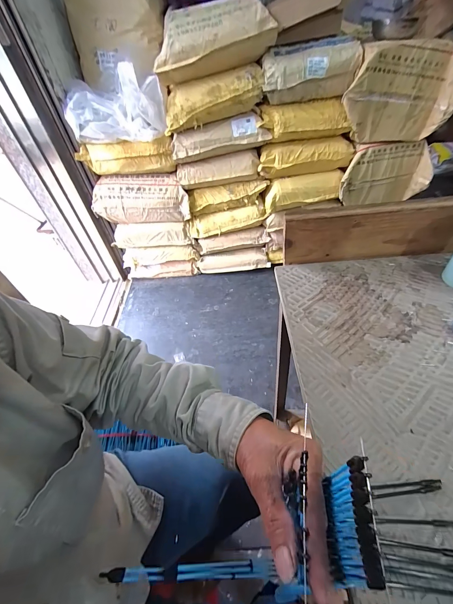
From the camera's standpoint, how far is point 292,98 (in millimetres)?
1061

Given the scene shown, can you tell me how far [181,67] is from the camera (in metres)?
0.959

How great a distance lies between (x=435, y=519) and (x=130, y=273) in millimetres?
1570

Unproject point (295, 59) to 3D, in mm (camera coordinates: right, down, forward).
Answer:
(264, -927, 1010)

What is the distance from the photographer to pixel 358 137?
44.18 inches

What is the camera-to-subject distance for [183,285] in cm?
158.9

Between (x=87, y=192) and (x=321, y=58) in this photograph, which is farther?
(x=87, y=192)

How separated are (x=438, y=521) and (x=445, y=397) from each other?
0.419 ft

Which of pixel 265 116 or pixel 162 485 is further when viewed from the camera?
pixel 265 116

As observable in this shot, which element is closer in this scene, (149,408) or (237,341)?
(149,408)

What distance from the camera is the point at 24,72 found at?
97.2 centimetres

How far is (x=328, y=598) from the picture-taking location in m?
0.163

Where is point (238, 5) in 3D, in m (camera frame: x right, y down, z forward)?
(0.046, -1.126, 1.003)

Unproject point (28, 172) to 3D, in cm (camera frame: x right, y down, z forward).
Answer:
(-86.6, -56.6, 119.0)

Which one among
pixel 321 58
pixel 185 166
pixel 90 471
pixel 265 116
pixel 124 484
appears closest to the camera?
pixel 90 471

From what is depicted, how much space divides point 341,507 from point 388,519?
0.253 feet

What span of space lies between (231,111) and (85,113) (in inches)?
22.70

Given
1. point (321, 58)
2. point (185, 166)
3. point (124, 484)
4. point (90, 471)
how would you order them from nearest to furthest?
point (90, 471), point (124, 484), point (321, 58), point (185, 166)

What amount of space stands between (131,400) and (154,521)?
245 millimetres

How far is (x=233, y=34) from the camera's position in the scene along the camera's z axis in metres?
0.935

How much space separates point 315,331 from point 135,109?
1.131 metres

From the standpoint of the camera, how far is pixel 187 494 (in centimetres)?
46.2

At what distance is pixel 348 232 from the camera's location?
434mm
